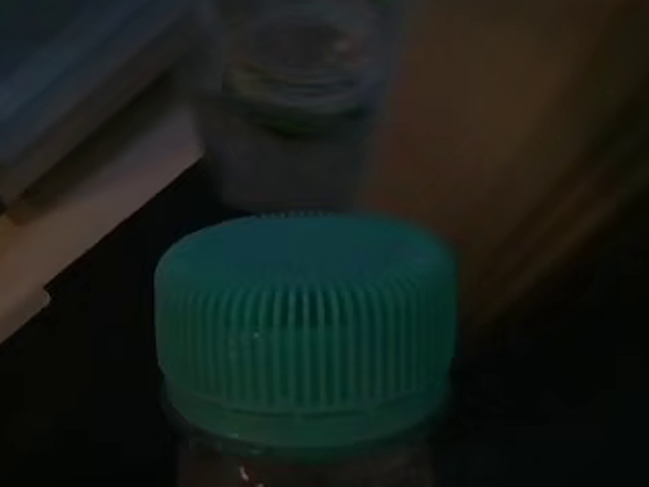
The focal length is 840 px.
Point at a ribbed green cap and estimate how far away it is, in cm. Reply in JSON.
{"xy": [307, 327], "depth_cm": 6.7}
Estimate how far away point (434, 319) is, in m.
0.07
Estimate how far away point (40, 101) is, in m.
0.62
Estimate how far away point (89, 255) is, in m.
0.67
